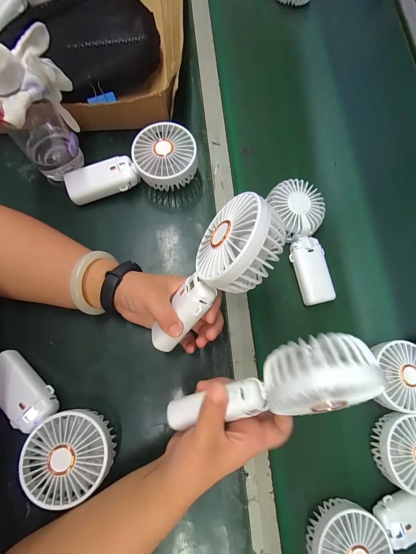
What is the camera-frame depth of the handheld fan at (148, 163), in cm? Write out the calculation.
Opposite edges: (63, 177), (197, 154)
Actual span across the line of sight ≈ 19.3 cm
Span in pixels = √((197 − 63)² + (177 − 154)²) = 136 px
Focal length ≈ 260 px
Distance = focal length × actual span ÷ span in pixels = 260 × 19.3 ÷ 136 = 36.9 cm
